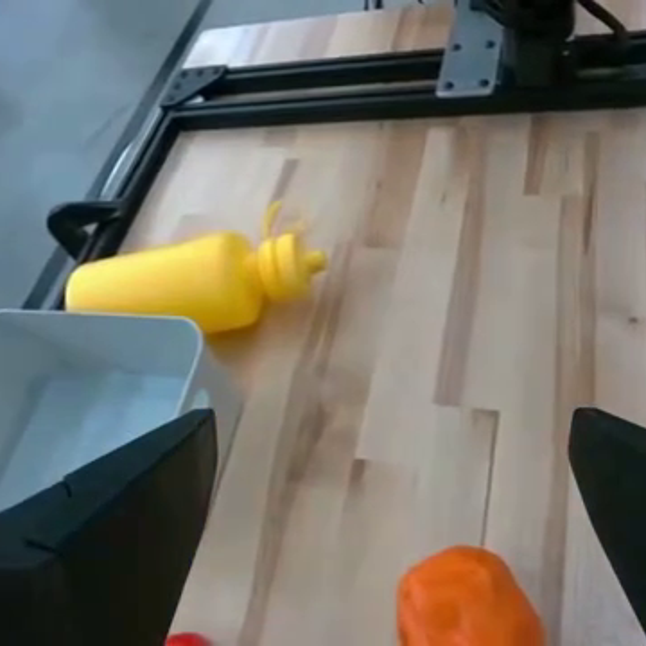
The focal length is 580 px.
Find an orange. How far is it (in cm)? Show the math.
Pixel: (471, 602)
Opposite edges: (397, 594), (526, 594)
Size in the image = 526 - 397 = 129 px
True size ≈ 6.0 cm
Depth = focal length · true size / size in the image = 580 · 6.0 / 129 = 27.0 cm
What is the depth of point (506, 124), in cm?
49.8
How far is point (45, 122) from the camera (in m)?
2.454
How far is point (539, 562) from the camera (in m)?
0.318
